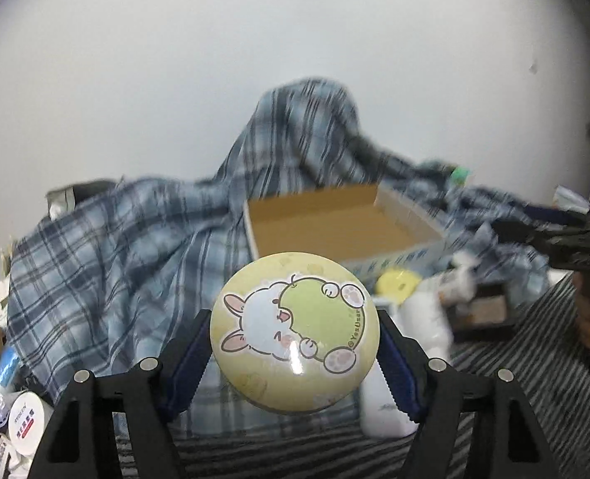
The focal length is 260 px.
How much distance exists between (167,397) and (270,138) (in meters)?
0.36

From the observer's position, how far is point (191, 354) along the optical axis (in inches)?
3.10

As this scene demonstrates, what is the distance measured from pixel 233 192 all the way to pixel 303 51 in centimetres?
34.6

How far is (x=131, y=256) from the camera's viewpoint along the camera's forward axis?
0.29m

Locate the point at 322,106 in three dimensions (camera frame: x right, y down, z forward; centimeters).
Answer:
(4.4, -21.2, 36.7)

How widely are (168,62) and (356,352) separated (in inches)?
21.71

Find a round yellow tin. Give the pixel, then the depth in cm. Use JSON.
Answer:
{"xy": [295, 331], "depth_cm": 9.0}

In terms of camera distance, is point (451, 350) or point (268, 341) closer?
point (268, 341)

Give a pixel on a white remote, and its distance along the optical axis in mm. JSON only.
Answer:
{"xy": [380, 405], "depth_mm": 142}

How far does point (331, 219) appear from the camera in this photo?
417 mm

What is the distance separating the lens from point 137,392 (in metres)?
0.06

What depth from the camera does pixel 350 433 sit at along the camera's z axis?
12.7 cm

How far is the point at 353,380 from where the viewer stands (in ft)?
0.27

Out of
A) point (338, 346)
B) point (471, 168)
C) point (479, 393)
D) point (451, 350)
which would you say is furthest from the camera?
point (471, 168)

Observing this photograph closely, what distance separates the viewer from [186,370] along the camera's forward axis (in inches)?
2.89

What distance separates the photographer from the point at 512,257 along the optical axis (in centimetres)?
28.6

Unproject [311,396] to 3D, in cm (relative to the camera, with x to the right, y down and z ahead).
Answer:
(0.6, 5.5, 7.8)

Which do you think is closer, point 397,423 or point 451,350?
point 397,423

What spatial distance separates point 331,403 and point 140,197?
1.270ft
